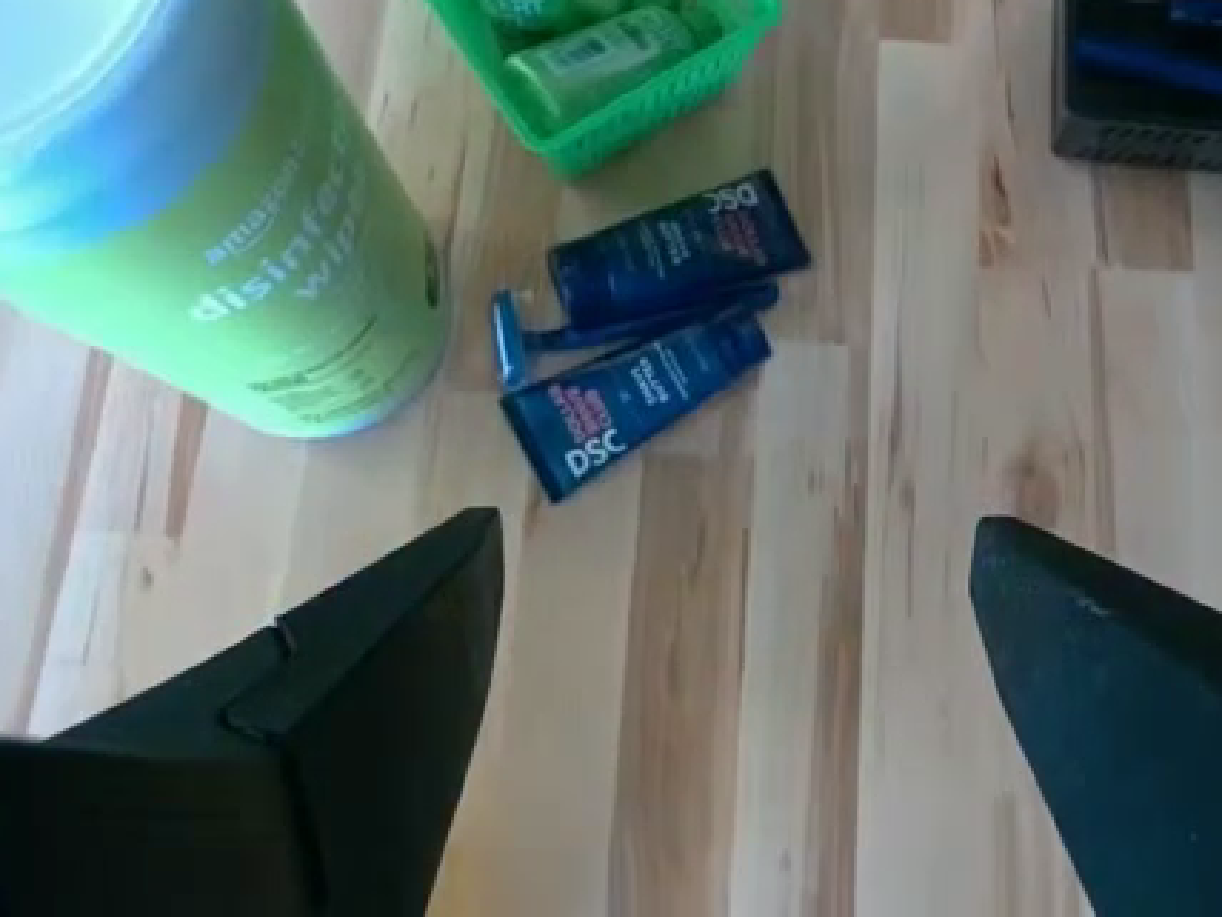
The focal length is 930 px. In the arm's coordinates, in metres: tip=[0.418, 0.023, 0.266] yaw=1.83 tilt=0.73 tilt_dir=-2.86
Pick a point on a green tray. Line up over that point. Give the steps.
Green tray: at (615, 127)
Where the gripper would land: (700, 712)
Error right in the picture ~ -0.030 m
Error up in the picture ~ 0.217 m
Picture right, in the arm's axes = (cos(yaw), sin(yaw)) = (cos(1.83), sin(1.83)) = (-0.256, 0.967)
Picture up, in the arm's axes = (-sin(yaw), cos(yaw)) = (-0.967, -0.256)
Move = error right * picture right + error up * picture up = -0.030 * (-0.256, 0.967) + 0.217 * (-0.967, -0.256) = (-0.202, -0.085) m
New position = tip + move = (0.418, 0.023) + (-0.202, -0.085) = (0.216, -0.062) m
Distance to move = sqrt((-0.202)**2 + (-0.085)**2) = 0.219 m
Lined up to begin with (within 0.02 m)? 0.219 >= 0.02, so no
